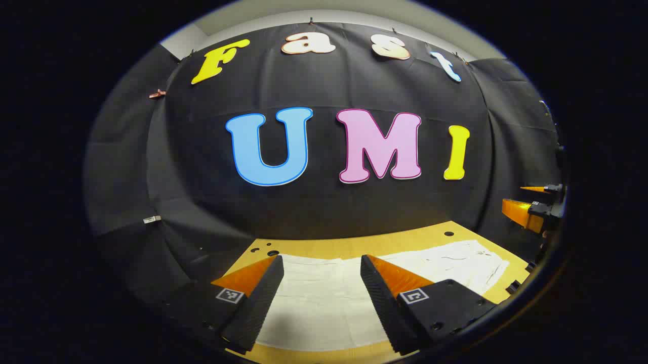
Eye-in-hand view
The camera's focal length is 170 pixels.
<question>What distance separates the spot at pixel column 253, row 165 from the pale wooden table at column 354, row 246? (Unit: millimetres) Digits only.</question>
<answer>575</answer>
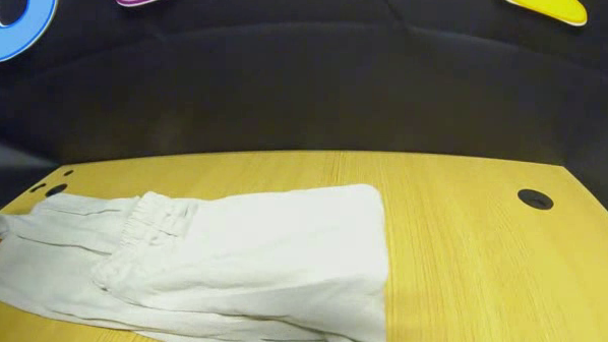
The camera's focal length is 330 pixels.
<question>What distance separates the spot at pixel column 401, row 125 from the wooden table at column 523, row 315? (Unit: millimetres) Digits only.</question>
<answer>349</answer>
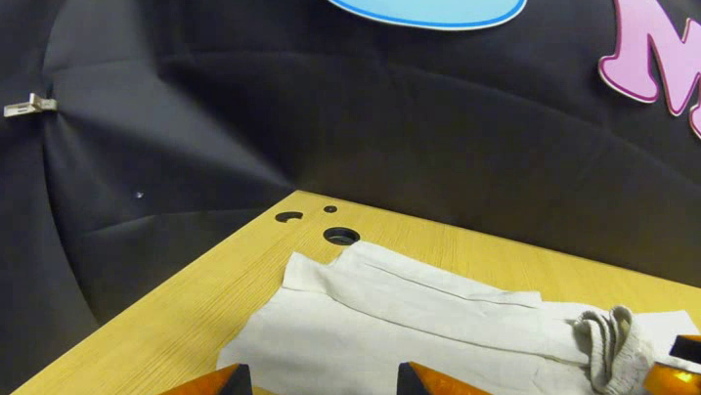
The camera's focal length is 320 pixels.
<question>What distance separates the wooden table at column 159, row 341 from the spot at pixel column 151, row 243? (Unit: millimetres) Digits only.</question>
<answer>434</answer>
